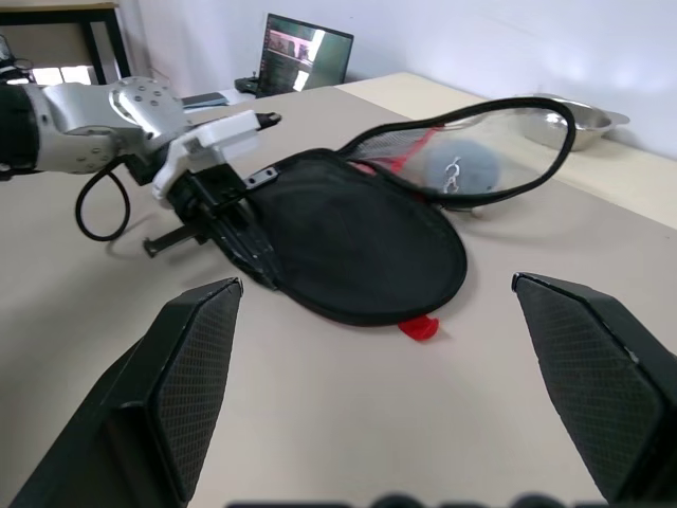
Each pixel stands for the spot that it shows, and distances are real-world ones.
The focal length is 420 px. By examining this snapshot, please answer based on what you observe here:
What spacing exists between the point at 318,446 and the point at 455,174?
31.6cm

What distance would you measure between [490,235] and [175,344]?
0.399 meters

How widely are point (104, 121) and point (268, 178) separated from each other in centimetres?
13.8

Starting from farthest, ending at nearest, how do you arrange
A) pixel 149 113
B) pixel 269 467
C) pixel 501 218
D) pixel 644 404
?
pixel 501 218 > pixel 149 113 > pixel 269 467 > pixel 644 404

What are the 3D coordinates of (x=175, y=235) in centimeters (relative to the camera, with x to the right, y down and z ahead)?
(-12.9, -1.6, 34.3)

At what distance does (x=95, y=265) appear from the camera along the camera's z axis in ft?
1.201

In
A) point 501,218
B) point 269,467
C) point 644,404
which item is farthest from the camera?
point 501,218

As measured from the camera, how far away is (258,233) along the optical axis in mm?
348

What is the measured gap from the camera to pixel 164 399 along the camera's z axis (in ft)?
0.204

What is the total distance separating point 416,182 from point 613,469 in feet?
1.316

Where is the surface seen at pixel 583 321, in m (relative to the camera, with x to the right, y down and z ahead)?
(0.046, 0.012, 0.076)

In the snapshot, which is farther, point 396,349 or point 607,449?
point 396,349

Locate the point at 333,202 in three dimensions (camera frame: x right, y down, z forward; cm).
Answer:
(0.2, -5.3, 42.3)

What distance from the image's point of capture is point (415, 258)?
358mm

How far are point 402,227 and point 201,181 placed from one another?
7.30 inches

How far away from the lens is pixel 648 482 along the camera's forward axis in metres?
0.063

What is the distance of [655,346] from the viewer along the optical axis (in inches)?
2.61

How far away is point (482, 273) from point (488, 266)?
13mm

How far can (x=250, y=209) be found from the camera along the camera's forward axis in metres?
0.366

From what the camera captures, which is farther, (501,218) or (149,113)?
(501,218)

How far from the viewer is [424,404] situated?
0.263 metres

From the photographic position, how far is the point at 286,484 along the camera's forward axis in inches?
8.77

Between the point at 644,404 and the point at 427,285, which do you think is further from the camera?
the point at 427,285
